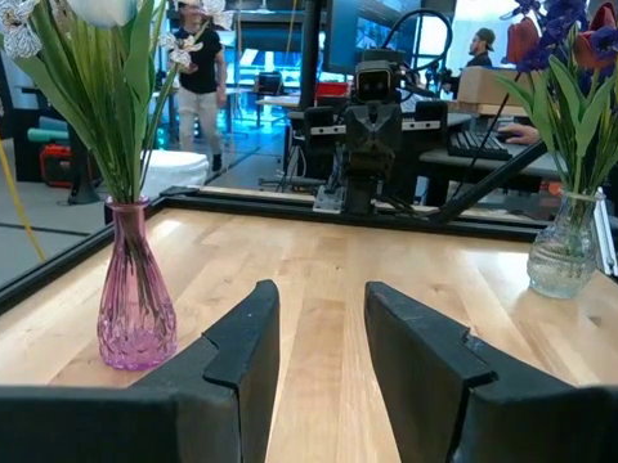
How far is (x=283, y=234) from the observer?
2.246 feet

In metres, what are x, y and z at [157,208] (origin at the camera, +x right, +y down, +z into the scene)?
(-0.278, -0.041, 0.750)

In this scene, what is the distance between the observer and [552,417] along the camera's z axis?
4.4 centimetres

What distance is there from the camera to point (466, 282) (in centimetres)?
56.5

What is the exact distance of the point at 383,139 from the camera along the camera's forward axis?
0.529 m

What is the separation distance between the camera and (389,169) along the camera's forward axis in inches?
28.53

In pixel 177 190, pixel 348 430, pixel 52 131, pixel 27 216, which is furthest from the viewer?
pixel 52 131

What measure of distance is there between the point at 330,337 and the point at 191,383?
0.373m

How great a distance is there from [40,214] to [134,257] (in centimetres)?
347.7

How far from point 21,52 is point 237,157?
4.860 meters

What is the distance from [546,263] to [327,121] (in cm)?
33.5

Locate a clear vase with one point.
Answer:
(564, 251)

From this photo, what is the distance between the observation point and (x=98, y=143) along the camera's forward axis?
29.6cm

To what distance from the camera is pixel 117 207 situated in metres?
0.317

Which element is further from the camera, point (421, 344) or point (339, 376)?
point (339, 376)

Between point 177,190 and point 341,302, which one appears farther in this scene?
point 177,190

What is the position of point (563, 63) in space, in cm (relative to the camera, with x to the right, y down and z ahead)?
(26.8, -17.7, 45.4)

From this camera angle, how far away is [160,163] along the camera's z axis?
2.370 m
